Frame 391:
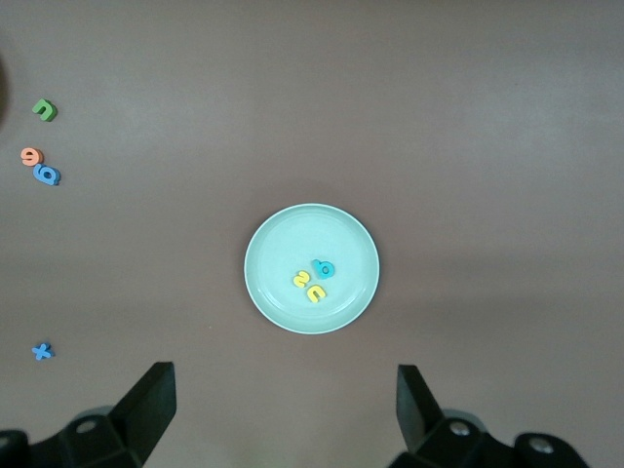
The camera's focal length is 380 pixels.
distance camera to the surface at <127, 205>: 56.4 centimetres
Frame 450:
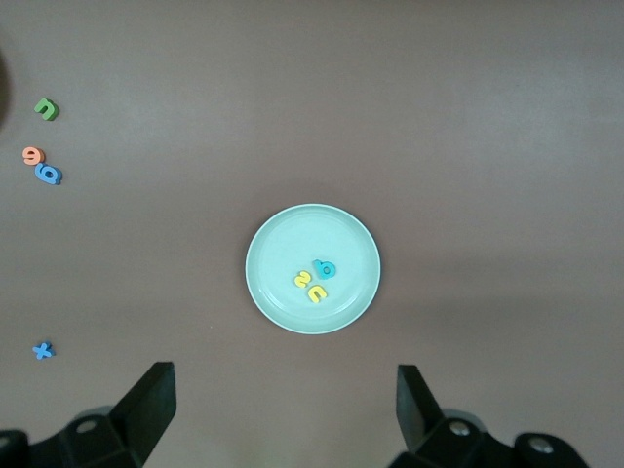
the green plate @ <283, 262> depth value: 57.2 centimetres
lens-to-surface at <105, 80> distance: 53.4 centimetres
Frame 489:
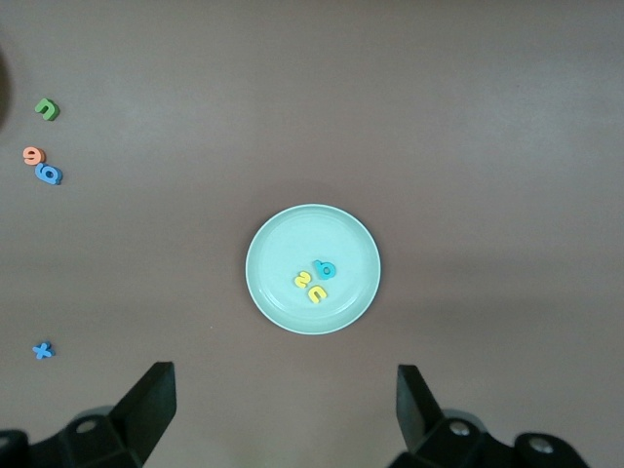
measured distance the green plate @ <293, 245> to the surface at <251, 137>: 16.9 centimetres
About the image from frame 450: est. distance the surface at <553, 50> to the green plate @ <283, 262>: 49.2 centimetres
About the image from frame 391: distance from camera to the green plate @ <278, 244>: 56.7 centimetres
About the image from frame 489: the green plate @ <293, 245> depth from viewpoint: 56.9 centimetres
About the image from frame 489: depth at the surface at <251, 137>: 54.8 centimetres
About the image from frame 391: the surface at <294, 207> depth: 53.8 centimetres
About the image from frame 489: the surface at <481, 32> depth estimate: 52.5 centimetres
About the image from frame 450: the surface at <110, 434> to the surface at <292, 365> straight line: 52.5 centimetres
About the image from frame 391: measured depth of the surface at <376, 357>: 60.5 centimetres
